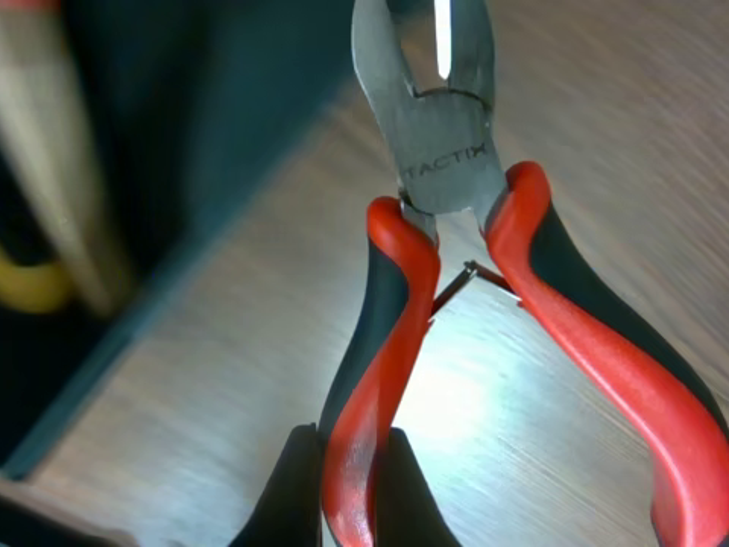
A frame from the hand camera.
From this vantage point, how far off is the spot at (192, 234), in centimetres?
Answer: 19.3 cm
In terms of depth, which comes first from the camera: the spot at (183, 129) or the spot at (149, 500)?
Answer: the spot at (183, 129)
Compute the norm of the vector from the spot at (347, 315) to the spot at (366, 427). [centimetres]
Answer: 13.0 cm
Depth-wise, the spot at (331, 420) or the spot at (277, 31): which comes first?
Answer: the spot at (331, 420)
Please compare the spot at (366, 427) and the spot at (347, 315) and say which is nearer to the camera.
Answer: the spot at (366, 427)
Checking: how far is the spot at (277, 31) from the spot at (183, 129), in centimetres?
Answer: 4.8 cm
